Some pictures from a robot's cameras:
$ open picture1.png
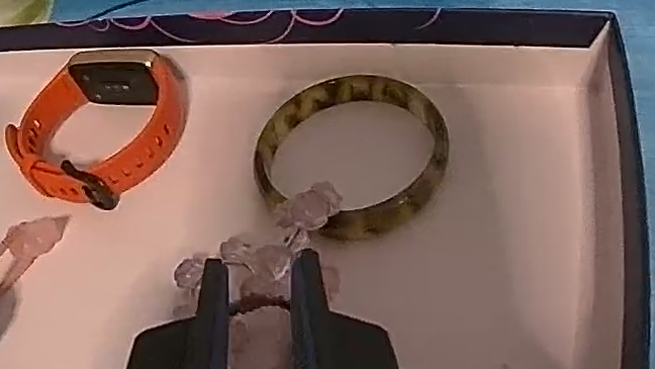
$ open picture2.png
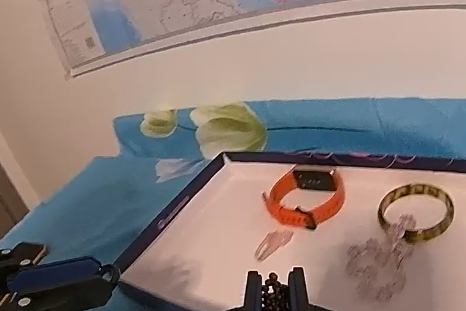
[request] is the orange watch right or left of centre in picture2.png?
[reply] right
